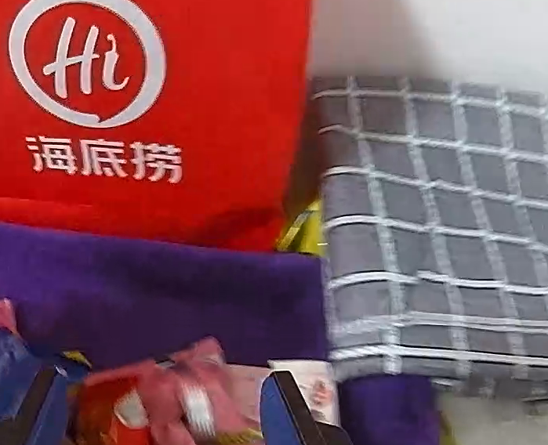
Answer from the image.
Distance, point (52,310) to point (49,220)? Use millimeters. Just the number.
62
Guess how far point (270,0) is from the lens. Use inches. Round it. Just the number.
8
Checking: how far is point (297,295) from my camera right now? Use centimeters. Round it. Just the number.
30
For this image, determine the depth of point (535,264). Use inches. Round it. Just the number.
12
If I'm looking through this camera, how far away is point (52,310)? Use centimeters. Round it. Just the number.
28
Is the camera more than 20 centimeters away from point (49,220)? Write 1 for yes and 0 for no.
1
